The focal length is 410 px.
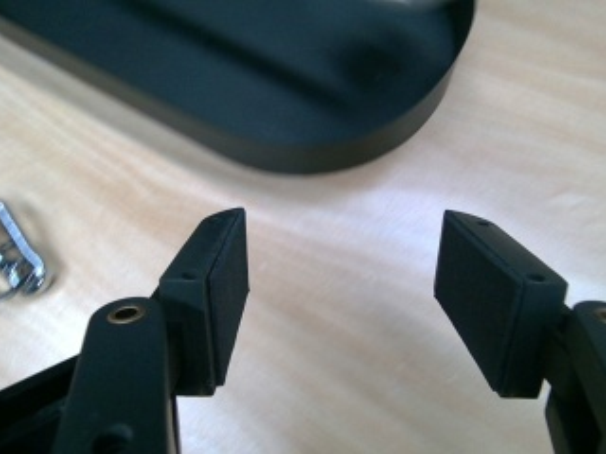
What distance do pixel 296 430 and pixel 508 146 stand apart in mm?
152

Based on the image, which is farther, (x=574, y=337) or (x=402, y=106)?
(x=402, y=106)

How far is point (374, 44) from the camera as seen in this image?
0.674 feet

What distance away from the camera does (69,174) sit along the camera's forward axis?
0.645 ft

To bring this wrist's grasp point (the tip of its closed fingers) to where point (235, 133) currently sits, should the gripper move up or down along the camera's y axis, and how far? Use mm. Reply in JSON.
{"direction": "up", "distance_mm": 49}

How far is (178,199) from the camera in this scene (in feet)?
0.62

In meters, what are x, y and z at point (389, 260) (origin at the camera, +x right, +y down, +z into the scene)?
(0.036, 0.014, 0.173)

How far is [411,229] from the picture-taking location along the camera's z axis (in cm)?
17.6

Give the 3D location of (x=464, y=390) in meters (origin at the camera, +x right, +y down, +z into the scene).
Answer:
(0.062, 0.063, 0.156)

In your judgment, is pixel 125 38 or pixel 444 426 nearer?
pixel 444 426

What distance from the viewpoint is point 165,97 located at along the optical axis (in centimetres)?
20.5

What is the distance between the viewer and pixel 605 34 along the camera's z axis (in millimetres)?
201

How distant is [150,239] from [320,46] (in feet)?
0.41

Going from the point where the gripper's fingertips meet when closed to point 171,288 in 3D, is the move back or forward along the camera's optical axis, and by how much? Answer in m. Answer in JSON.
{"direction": "back", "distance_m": 0.040}

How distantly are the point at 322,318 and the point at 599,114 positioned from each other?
0.16m

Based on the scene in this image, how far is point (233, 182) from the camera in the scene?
189 millimetres

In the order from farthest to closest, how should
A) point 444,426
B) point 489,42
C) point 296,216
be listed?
point 489,42, point 296,216, point 444,426

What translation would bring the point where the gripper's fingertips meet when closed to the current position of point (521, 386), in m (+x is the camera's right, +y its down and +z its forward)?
(0.030, 0.023, -0.037)

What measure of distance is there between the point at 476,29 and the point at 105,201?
0.20 meters

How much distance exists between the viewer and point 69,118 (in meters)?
0.21

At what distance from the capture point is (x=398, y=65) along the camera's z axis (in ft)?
0.66

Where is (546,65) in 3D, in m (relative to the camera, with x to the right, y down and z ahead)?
(0.119, -0.079, 0.197)

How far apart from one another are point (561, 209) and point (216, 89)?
0.17 m

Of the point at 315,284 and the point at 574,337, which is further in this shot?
the point at 315,284

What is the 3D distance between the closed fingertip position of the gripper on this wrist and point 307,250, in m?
0.07

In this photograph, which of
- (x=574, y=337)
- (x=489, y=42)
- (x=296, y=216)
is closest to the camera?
(x=574, y=337)

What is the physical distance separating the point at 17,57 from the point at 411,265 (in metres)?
0.23
